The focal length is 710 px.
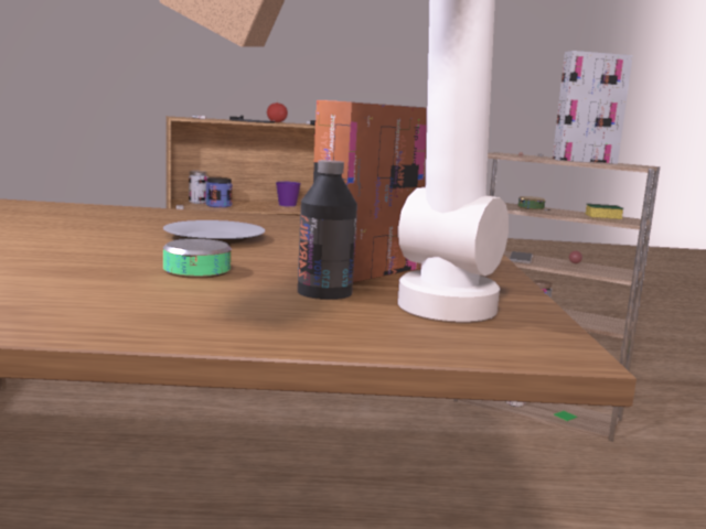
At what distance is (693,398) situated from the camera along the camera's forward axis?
8.351ft

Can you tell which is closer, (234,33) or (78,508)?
(234,33)

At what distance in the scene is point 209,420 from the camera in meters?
2.160

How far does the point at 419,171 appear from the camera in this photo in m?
0.966

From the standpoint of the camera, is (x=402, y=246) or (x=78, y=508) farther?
(x=78, y=508)

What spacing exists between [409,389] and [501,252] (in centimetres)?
23.6

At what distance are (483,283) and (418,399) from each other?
1.669m

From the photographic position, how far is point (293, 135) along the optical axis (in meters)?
2.622

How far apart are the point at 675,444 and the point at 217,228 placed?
168.7cm

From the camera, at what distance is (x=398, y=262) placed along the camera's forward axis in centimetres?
97.0

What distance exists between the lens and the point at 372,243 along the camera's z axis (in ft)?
3.019

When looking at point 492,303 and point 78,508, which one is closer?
point 492,303

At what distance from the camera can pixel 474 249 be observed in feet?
2.400

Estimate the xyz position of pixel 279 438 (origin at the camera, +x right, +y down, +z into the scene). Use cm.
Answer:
(-21.4, 50.9, 207.1)

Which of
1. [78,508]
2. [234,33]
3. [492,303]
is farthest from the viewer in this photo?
[78,508]

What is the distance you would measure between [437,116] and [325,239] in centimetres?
18.8

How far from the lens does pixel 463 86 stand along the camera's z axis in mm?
708

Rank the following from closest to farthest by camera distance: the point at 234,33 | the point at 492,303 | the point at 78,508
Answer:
1. the point at 234,33
2. the point at 492,303
3. the point at 78,508

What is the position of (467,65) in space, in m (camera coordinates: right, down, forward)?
(0.114, -0.199, 0.702)

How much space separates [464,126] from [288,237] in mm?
526

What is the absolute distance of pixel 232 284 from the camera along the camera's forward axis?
86.3 cm

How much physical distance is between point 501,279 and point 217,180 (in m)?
1.604

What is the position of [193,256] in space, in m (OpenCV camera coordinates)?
(-0.196, -0.010, 0.873)
